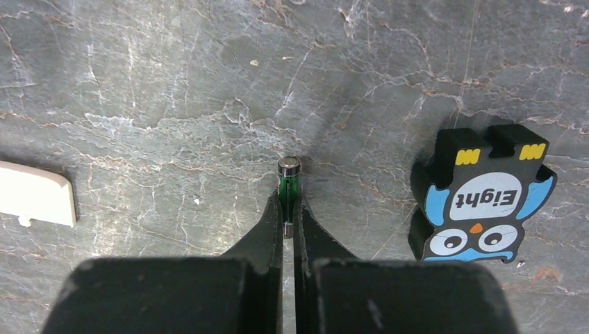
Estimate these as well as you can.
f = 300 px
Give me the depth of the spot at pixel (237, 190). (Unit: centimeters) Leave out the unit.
15
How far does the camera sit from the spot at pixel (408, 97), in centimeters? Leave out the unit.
12
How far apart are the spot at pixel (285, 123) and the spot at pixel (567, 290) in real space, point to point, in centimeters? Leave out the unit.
21
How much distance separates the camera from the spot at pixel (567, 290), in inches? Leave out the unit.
7
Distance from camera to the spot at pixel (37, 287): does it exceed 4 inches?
Yep.
